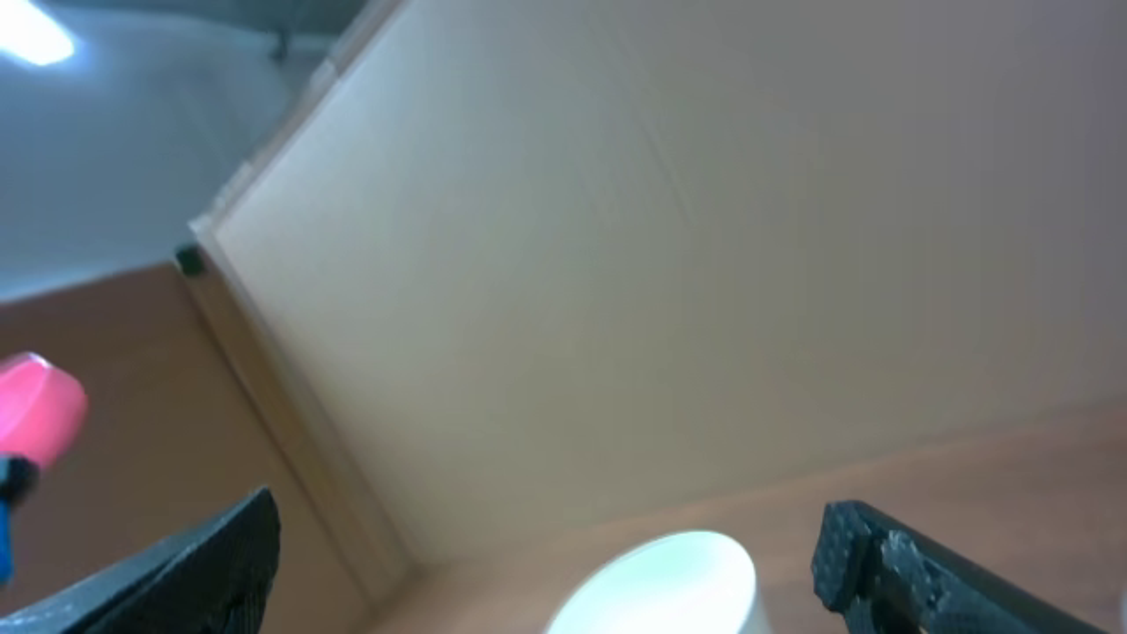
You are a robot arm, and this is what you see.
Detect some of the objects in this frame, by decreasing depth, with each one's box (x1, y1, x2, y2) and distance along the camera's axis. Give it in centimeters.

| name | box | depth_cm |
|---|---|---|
| white cup | [548, 532, 771, 634] | 45.3 |
| pink plastic object | [0, 354, 86, 468] | 30.7 |

